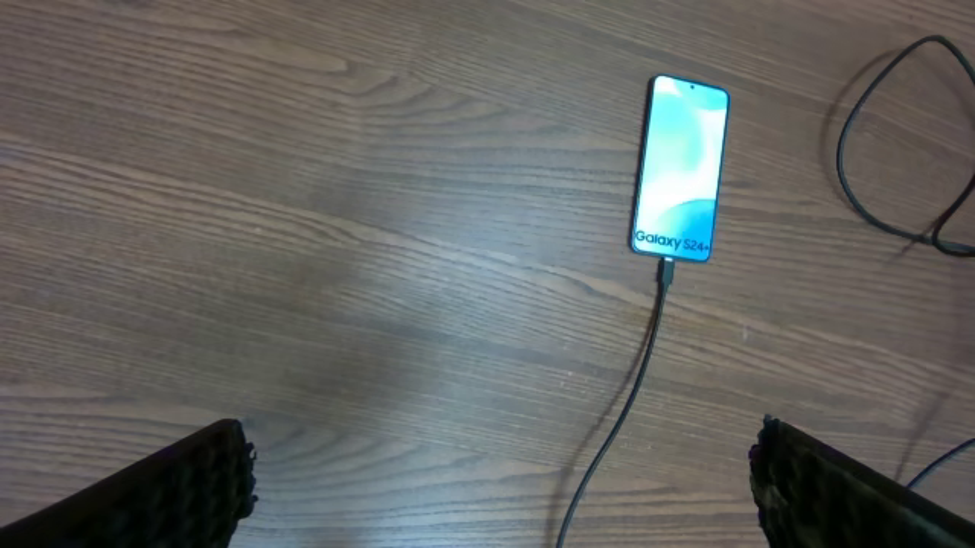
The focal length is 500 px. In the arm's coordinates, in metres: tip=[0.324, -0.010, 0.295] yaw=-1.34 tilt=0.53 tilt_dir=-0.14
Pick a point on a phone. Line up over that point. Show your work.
Phone: pixel (675, 212)
Going straight down, the gripper lands at: (407, 331)
Offset right in the picture ≈ 0.227 m
Offset up in the picture ≈ 0.102 m
Picture right, in the arm's axes = (cos(yaw), sin(yaw)) = (cos(-1.34), sin(-1.34)) = (0.229, -0.973)
Picture up, in the arm's axes = (-sin(yaw), cos(yaw)) = (0.973, 0.229)
Move = offset right · picture right + offset up · picture up = 0.227 · (0.229, -0.973) + 0.102 · (0.973, 0.229) = (0.151, -0.198) m
Target = tip + move = (0.324, -0.010) + (0.151, -0.198) = (0.475, -0.208) m
Distance to move = √(0.151² + (-0.198)²) = 0.249 m
Lined up before the move (within 0.02 m)? 0.249 ≥ 0.02, so no
